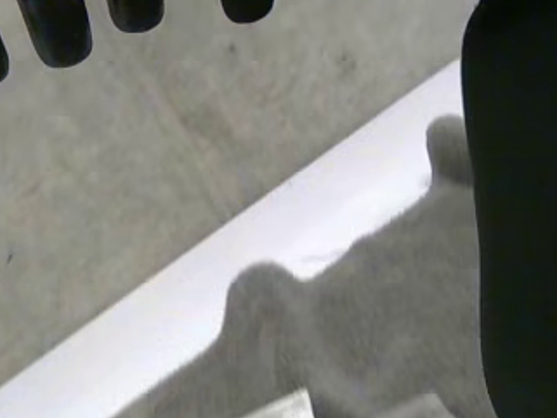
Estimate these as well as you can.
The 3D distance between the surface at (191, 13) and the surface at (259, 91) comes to 10.7 cm.
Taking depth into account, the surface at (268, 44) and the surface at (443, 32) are 23.4 cm apart.
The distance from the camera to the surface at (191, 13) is 71.4 cm.
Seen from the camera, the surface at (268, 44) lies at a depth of 75.2 cm.
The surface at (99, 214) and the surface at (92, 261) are 4.9 cm apart.
